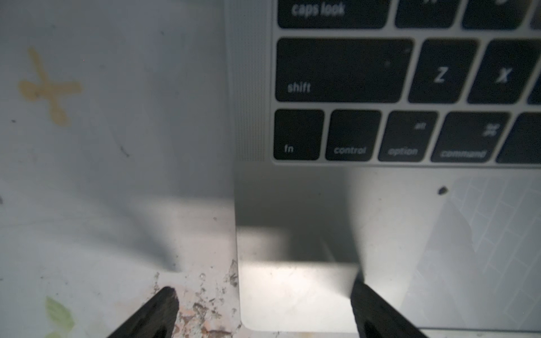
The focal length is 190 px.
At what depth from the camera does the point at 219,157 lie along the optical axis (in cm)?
7.9

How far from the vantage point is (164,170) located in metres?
0.082

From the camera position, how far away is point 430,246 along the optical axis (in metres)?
0.088

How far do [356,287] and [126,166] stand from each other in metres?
0.116

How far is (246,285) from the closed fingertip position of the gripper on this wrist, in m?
0.011

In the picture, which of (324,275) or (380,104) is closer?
(380,104)

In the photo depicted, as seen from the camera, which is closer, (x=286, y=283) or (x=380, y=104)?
(x=380, y=104)

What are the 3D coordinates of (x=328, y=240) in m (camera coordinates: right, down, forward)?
(0.029, 0.026, 0.088)

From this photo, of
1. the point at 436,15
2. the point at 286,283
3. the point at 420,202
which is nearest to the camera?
the point at 436,15

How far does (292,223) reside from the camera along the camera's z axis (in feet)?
0.279

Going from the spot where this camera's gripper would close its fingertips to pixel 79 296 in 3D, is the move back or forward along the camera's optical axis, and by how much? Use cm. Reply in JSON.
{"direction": "forward", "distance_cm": 2.0}

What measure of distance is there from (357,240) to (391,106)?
55 millimetres

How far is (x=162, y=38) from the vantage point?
0.210 feet

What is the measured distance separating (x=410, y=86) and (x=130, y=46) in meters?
0.094

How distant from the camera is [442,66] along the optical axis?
5.8 centimetres

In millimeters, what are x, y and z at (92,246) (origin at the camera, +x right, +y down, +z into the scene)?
(-90, 32, 100)

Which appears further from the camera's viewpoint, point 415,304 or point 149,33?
point 415,304

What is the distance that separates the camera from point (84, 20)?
63 millimetres

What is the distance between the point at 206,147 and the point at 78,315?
142mm

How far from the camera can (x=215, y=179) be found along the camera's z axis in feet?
0.271

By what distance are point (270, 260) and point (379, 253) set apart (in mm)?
52

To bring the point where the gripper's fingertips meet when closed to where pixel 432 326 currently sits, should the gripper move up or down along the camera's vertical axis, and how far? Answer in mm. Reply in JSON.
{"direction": "down", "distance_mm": 28}

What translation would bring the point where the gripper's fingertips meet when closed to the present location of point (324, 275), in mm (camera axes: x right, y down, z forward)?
(30, -6, 1)

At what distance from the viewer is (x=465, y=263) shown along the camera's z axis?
0.297ft

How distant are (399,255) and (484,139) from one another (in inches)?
2.14

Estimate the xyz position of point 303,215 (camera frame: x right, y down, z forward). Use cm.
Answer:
(1.7, 1.4, 8.3)

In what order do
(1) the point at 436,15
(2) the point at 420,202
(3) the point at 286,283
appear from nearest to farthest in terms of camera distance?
(1) the point at 436,15
(2) the point at 420,202
(3) the point at 286,283
